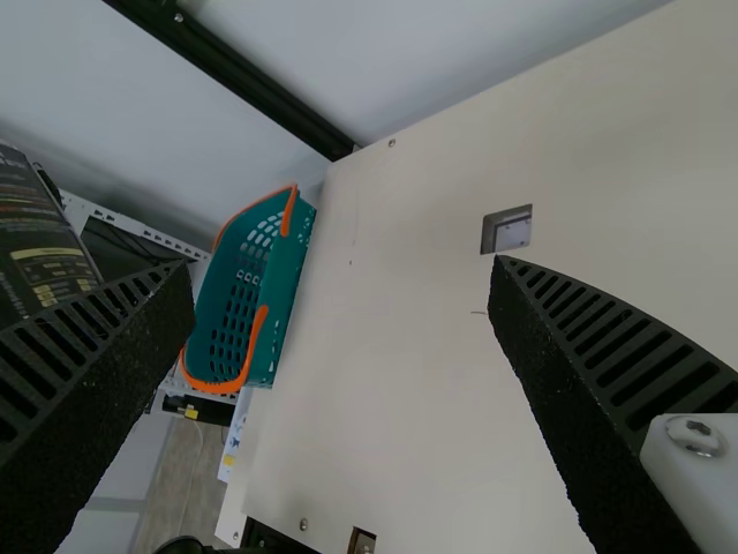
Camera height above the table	15.7 inches
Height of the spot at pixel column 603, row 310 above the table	12.5 inches
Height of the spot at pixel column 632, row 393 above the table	12.8 inches
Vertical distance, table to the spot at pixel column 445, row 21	3.4 inches
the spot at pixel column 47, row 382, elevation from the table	15.1 inches
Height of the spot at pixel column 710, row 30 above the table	0.0 inches
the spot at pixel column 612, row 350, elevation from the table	12.7 inches
